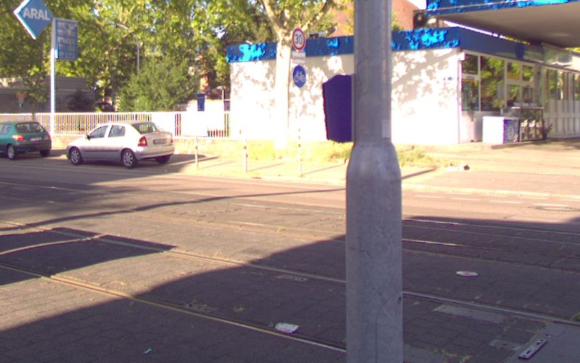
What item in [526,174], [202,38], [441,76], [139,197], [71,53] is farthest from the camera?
[202,38]

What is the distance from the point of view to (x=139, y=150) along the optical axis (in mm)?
20546

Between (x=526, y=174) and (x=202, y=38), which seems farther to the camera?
(x=202, y=38)

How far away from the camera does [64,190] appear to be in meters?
12.3

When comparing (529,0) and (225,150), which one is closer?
(529,0)

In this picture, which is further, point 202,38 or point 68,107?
point 202,38

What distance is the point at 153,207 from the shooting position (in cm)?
1008

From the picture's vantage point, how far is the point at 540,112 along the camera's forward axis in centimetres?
2812

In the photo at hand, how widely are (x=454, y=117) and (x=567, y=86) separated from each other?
14.8 m

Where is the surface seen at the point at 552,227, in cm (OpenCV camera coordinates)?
(311, 51, 890)

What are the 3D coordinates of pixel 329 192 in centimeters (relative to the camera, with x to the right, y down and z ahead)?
(73, 20, 1386)

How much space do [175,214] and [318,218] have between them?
197 centimetres

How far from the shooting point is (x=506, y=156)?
2066 centimetres

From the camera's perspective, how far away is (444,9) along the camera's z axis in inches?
919

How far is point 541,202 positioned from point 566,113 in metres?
25.1

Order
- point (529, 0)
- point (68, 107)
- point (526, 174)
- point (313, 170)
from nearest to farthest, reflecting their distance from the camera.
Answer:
point (526, 174)
point (313, 170)
point (529, 0)
point (68, 107)

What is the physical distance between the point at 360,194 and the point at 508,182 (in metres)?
3.99

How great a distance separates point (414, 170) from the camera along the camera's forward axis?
1840 centimetres

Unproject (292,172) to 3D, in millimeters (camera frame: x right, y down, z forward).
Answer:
(9, -245, 18821)

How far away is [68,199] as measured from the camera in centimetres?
1115

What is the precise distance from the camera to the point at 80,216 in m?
9.13

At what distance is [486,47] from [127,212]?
19.1 m

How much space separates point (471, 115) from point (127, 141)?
38.6 feet
